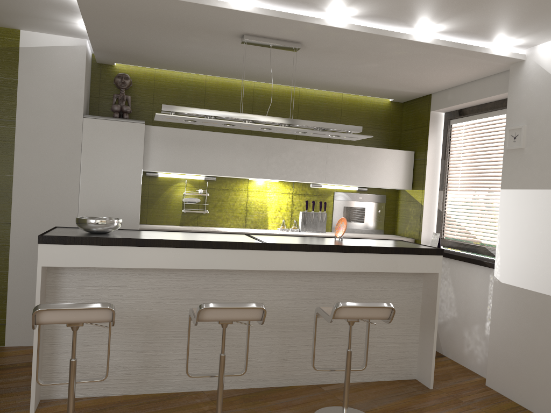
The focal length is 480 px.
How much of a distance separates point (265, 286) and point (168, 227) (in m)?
1.57

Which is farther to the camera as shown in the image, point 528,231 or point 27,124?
point 27,124

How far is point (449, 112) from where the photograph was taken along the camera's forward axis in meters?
5.10

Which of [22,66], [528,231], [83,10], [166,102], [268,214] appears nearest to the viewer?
[83,10]

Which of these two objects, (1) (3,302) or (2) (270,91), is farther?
(2) (270,91)

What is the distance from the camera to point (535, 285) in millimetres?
3553

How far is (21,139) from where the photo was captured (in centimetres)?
414

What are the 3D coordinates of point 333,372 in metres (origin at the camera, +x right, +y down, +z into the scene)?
(0.47, 1.33, 3.81)

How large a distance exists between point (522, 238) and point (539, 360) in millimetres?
899

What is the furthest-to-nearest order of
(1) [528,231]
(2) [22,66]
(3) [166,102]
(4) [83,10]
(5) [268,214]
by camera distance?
(5) [268,214], (3) [166,102], (2) [22,66], (1) [528,231], (4) [83,10]

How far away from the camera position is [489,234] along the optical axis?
4.48 m

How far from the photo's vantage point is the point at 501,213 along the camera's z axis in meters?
3.92

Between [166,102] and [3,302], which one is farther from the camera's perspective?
[166,102]

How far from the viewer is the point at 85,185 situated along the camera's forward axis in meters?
4.31

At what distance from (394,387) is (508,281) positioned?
1245mm

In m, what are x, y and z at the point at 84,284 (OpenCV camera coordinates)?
(-1.31, 0.53, 3.26)

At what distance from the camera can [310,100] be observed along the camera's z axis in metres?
5.36

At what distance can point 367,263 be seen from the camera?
3.63 metres

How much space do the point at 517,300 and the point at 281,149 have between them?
2567 mm

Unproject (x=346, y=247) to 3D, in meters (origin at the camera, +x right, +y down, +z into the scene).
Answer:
(0.53, 0.30, 3.57)

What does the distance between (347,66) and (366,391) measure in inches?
108

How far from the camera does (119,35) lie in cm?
379

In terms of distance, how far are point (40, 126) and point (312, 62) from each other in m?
2.45
